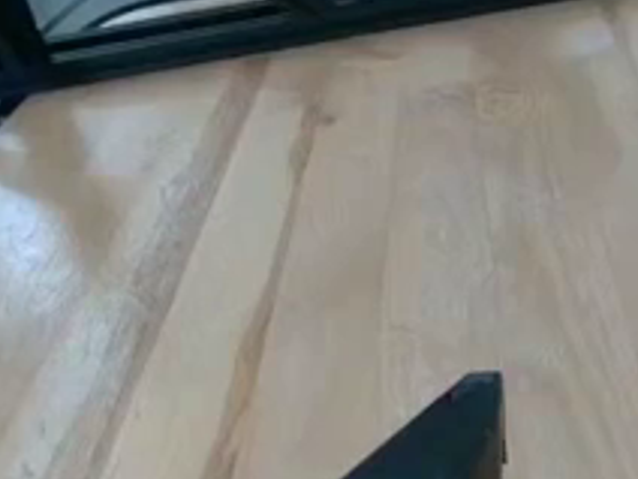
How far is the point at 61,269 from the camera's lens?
0.501m

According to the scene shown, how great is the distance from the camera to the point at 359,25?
2.350ft

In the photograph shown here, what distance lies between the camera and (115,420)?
0.377 meters

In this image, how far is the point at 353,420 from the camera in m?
0.339

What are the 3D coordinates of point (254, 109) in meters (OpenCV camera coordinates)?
(-0.037, -0.081, 0.631)

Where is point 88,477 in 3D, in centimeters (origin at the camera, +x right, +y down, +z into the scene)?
(-7.5, 8.0, 35.3)

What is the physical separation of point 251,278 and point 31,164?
0.250 meters

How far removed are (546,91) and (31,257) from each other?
28.6 cm

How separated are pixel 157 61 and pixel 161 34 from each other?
2.8 centimetres

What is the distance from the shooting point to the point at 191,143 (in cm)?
60.8

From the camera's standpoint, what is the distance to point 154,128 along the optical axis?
64.4cm

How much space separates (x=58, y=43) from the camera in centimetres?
78.3

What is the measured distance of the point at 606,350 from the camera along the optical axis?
33.2cm

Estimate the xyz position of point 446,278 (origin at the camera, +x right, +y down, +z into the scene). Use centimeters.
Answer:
(5.4, 1.6, 40.2)

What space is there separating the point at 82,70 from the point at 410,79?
267mm

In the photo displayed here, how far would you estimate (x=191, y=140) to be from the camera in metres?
0.613

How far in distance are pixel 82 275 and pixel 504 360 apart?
0.226 meters

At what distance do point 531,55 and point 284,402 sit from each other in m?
0.336
